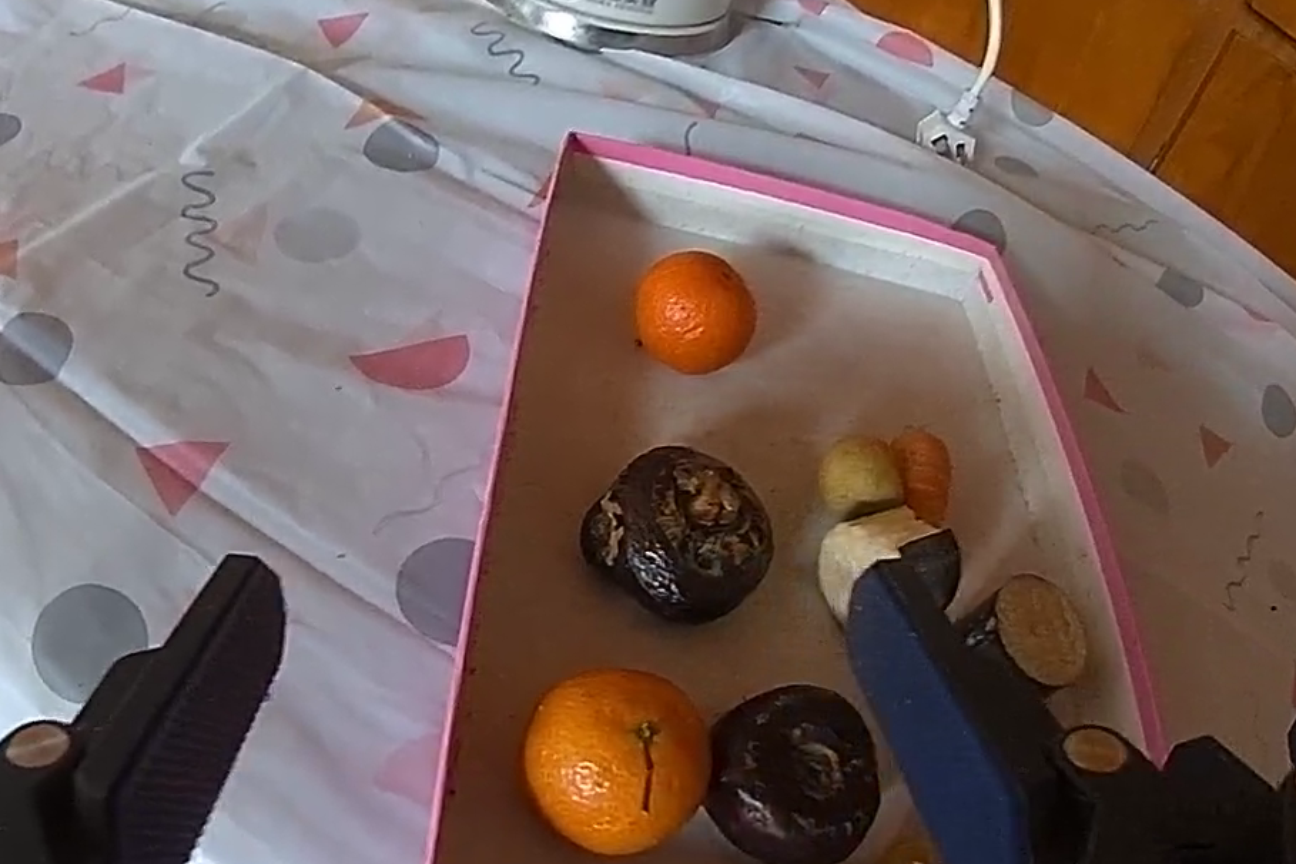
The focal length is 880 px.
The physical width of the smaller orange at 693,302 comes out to 1.5 inches.
